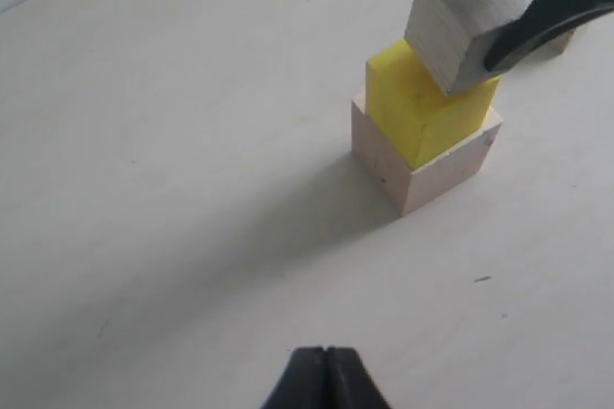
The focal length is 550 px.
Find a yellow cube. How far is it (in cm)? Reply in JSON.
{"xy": [424, 122], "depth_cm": 33.4}
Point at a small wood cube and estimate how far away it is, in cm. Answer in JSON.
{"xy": [409, 188], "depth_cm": 41.1}
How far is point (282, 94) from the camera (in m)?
0.506
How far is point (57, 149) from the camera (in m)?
0.496
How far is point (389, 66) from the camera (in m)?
0.347
